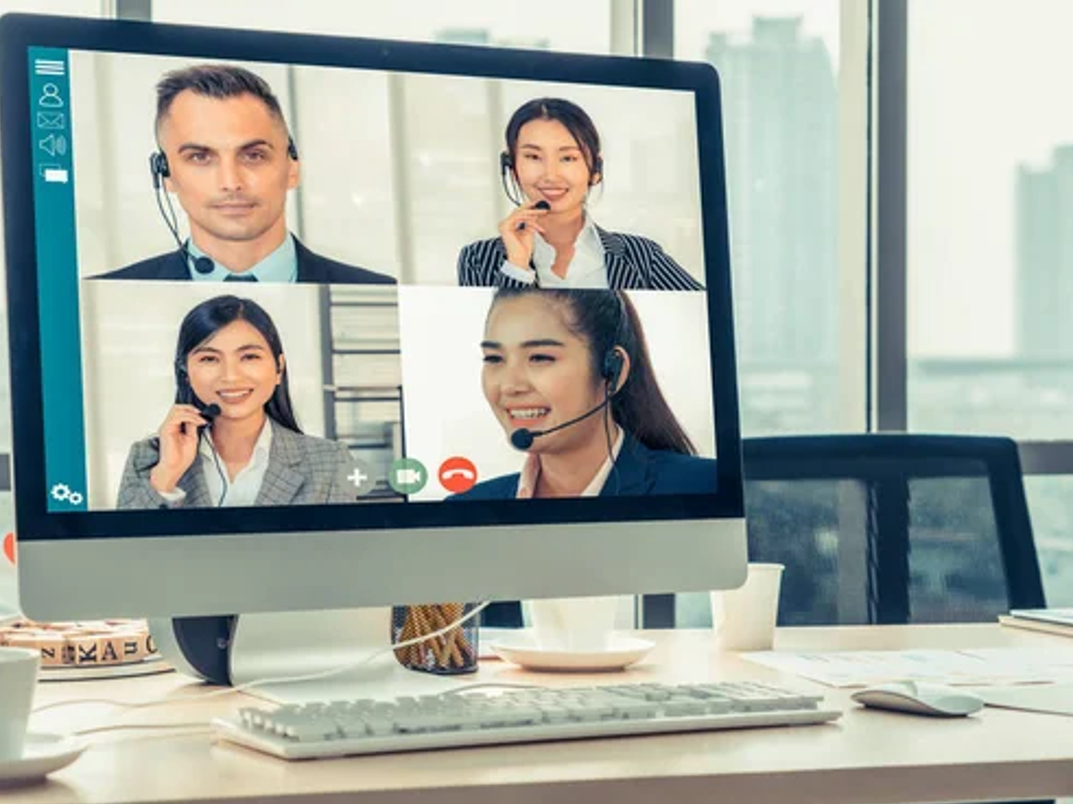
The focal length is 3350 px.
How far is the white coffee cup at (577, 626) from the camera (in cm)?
270.2
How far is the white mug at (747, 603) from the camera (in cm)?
278.9
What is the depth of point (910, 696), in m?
2.40
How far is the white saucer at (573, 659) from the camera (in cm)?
266.7
